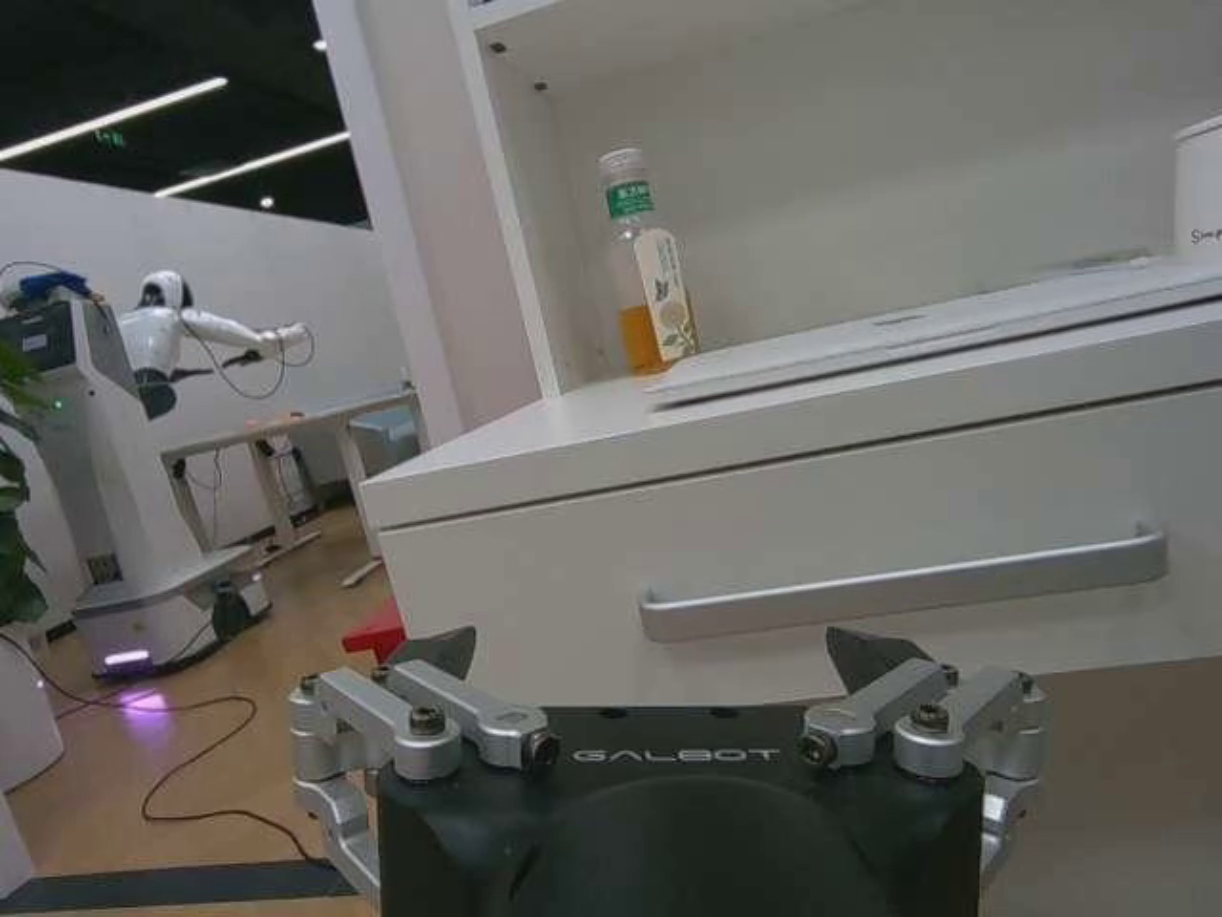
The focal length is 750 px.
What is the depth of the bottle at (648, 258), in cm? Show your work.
Physical size ~ 6.2 cm
Edges: (609, 266), (677, 253)
Apparent size = sqrt((677 - 609)**2 + (266 - 253)**2) = 69 px
Distance = focal length * physical size / apparent size = 750 * 6.2 / 69 = 67.4 cm
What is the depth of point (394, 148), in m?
0.913
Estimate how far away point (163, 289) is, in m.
2.894
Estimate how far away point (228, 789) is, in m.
1.655
